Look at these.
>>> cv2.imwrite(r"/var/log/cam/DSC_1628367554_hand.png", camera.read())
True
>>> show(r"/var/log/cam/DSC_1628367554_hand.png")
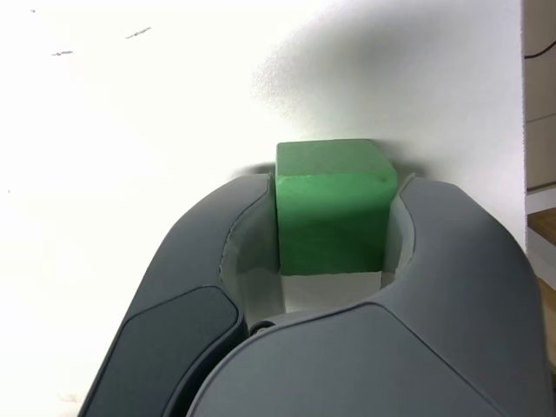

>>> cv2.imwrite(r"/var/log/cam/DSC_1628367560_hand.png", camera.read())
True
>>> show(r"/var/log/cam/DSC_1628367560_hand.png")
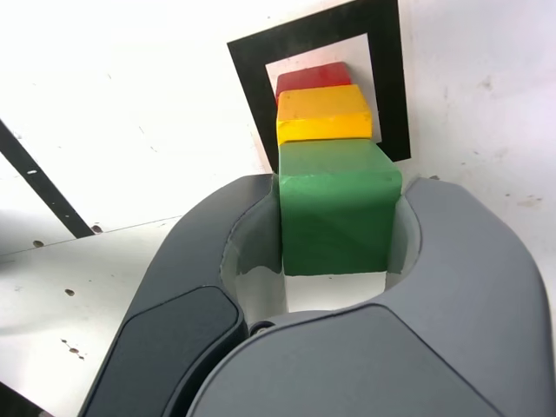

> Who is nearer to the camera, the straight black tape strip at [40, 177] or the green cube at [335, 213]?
green cube
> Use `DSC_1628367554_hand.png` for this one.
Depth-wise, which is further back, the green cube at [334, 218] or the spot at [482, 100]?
spot at [482, 100]
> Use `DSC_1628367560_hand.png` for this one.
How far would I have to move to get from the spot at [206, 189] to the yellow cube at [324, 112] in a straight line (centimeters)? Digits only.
14.6
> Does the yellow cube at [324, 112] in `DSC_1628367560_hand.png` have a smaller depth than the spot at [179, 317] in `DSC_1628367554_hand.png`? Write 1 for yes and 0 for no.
0
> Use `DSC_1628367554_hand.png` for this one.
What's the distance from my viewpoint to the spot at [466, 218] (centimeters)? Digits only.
8.2
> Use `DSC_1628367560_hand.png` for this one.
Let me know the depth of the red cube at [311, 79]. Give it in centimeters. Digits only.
19.5
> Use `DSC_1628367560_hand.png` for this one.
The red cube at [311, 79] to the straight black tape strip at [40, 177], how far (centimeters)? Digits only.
22.1
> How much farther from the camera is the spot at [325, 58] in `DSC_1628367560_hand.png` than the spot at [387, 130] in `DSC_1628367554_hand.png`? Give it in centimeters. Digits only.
6.1
